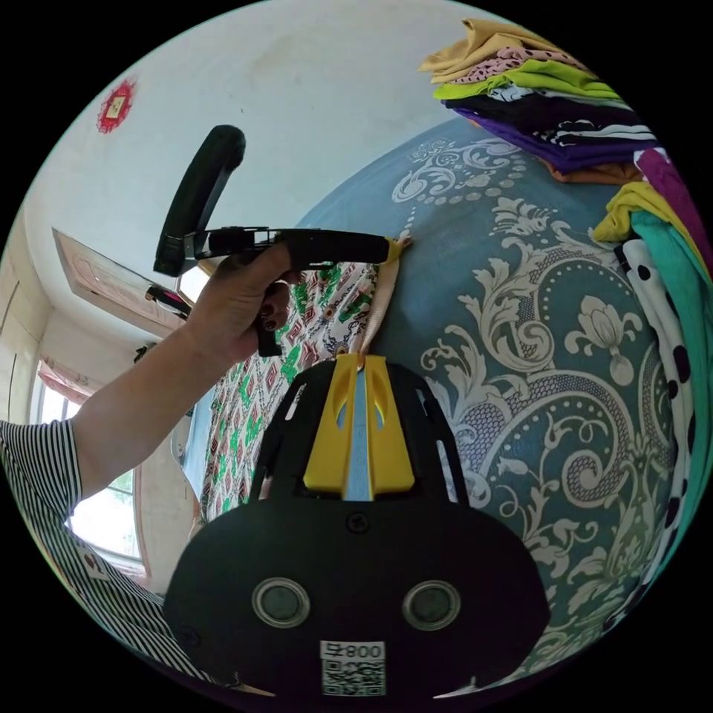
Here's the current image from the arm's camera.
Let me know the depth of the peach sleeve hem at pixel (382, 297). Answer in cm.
About 25.9 centimeters

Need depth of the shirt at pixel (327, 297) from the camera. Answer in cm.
About 36.6 centimeters

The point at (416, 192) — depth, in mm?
About 324 millimeters

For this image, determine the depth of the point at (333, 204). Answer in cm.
About 61.1 centimeters

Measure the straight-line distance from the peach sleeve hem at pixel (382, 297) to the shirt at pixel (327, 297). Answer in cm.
About 14.3 centimeters

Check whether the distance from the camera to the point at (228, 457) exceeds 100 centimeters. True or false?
False

